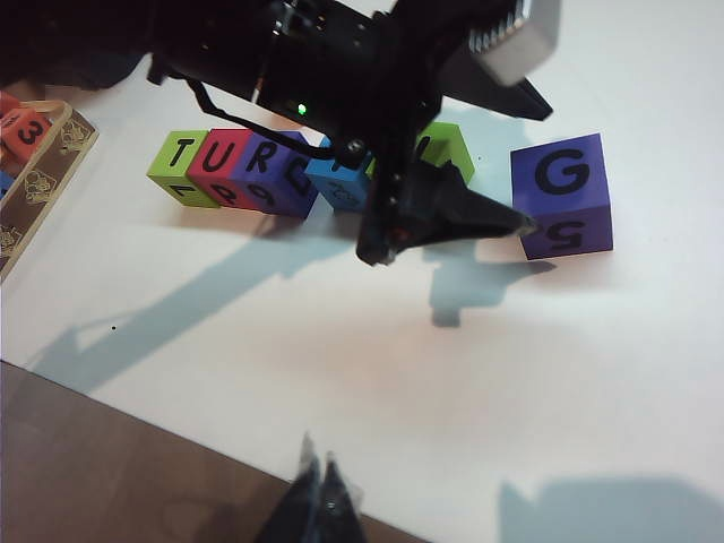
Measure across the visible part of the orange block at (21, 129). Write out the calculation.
Physical size ≈ 5.6 cm
Edge pixels: (9, 148), (34, 111)
Size in the image = √((34 − 9)² + (148 − 111)²) = 45 px
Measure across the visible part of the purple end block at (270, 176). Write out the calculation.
Physical size ≈ 6.6 cm
Edge pixels: (239, 161), (313, 198)
Size in the image = √((313 − 239)² + (198 − 161)²) = 83 px
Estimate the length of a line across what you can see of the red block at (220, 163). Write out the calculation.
Physical size ≈ 6.8 cm
Edge pixels: (217, 129), (224, 206)
Size in the image = √((224 − 217)² + (206 − 129)²) = 77 px
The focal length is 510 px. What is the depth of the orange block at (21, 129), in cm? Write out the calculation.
Depth = focal length × physical size / size in the image = 510 × 5.6 / 45 = 63.5 cm
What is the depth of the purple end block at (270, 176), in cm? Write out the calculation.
Depth = focal length × physical size / size in the image = 510 × 6.6 / 83 = 40.6 cm
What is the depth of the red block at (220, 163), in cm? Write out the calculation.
Depth = focal length × physical size / size in the image = 510 × 6.8 / 77 = 45.0 cm
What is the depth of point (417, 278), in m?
0.361
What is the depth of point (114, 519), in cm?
99.4
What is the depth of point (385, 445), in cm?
31.6
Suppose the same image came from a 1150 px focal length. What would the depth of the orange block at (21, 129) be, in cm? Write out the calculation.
Depth = focal length × physical size / size in the image = 1150 × 5.6 / 45 = 143.1 cm
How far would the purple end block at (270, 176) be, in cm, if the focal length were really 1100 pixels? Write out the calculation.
Depth = focal length × physical size / size in the image = 1100 × 6.6 / 83 = 87.5 cm
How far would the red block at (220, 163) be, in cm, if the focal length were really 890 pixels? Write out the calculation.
Depth = focal length × physical size / size in the image = 890 × 6.8 / 77 = 78.6 cm
